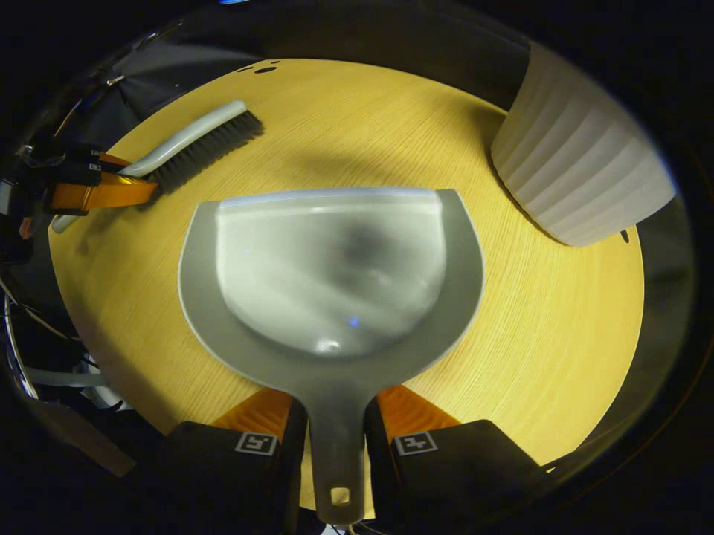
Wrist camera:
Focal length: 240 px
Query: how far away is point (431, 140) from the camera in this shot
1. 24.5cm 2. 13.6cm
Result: 1
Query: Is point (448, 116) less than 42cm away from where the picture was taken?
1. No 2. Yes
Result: 2
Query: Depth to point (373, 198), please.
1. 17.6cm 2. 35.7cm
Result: 1
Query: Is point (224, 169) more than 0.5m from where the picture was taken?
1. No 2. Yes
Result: 1
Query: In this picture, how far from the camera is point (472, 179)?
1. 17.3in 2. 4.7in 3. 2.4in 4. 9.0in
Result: 4
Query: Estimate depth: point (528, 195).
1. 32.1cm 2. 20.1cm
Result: 2
